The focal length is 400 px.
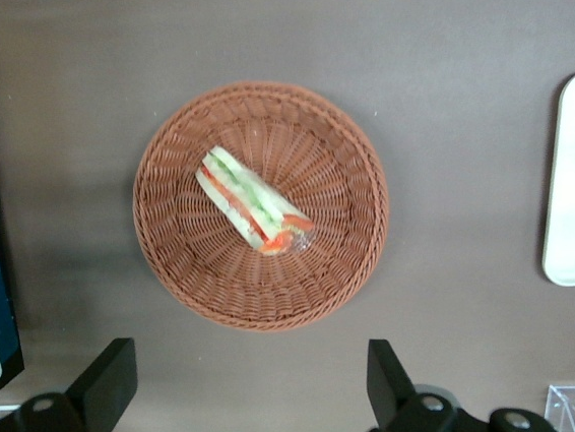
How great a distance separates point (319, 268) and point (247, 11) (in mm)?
321

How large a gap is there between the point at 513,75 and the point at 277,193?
12.12 inches

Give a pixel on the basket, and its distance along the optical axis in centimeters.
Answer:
(236,278), 52.0 centimeters

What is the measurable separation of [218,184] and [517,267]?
0.40 m

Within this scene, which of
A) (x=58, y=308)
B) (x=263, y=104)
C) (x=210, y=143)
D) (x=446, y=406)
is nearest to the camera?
(x=446, y=406)

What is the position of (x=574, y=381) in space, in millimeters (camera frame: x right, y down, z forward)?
(399, 230, 547)

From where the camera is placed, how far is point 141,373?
0.57 m

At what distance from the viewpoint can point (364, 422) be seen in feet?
1.89

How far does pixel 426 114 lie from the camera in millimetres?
473

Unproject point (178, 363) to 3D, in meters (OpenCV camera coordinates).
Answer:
(-0.157, 0.212, 0.563)

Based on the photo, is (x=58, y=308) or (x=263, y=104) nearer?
(x=263, y=104)

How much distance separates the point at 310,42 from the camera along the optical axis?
1.504 ft

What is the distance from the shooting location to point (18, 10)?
46.0 centimetres

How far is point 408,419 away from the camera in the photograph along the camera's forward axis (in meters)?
0.10

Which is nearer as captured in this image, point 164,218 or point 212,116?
point 212,116

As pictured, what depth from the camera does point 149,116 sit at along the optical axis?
19.04 inches

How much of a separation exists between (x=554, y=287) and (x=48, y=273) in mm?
681

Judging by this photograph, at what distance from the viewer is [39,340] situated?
560 mm
